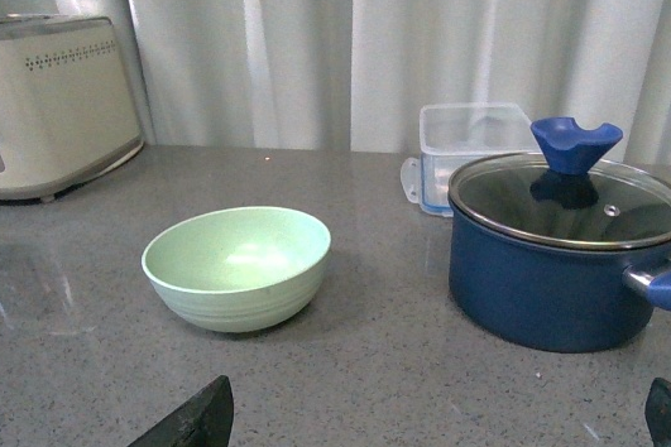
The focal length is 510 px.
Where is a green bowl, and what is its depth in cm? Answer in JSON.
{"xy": [234, 270], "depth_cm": 41.7}
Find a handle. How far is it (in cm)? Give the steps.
Location: (571, 148)
Opposite edges: (540, 146), (613, 146)
Apparent size = 613 - 540 = 73 px
Actual size ≈ 4.6 cm
Depth = focal length × actual size / apparent size = 510 × 4.6 / 73 = 32.1 cm
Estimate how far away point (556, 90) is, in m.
0.688
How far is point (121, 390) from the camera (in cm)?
31.5
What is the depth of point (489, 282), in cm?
34.2
